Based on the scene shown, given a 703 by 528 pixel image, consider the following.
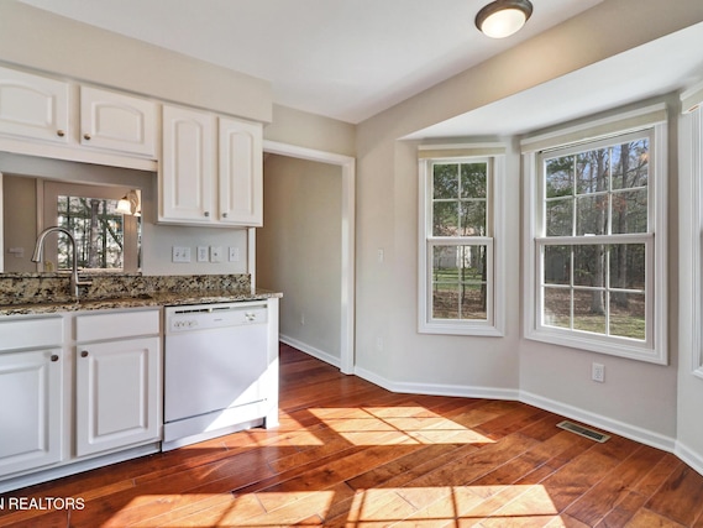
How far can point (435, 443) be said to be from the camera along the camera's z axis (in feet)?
7.66

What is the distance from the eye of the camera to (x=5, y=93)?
2.03 meters

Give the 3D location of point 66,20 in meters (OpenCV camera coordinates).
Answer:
(-1.57, -1.34, 2.16)

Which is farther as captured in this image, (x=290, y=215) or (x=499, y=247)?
(x=290, y=215)

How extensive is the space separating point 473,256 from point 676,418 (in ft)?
5.42

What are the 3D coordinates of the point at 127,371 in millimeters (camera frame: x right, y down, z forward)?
(-1219, 588, 2126)

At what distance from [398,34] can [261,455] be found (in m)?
2.59

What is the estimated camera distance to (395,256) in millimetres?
3278

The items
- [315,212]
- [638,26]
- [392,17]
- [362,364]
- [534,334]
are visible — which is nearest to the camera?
[638,26]

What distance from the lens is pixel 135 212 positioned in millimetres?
2590

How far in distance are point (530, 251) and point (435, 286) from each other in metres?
0.81

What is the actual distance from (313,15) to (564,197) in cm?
211

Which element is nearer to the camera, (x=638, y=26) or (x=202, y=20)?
(x=638, y=26)

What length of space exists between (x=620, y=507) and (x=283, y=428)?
1928 mm

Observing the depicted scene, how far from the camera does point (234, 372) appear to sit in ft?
8.10

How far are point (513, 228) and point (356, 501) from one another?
2.25 m

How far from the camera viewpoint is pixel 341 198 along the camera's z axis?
3940mm

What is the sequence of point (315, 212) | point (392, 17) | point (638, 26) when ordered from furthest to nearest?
point (315, 212) → point (392, 17) → point (638, 26)

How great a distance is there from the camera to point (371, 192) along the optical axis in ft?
11.5

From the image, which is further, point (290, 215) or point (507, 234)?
point (290, 215)

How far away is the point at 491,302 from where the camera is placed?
10.1ft

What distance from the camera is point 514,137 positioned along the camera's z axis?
300 cm

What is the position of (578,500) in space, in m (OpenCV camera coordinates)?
(1.10, 1.14, 1.78)
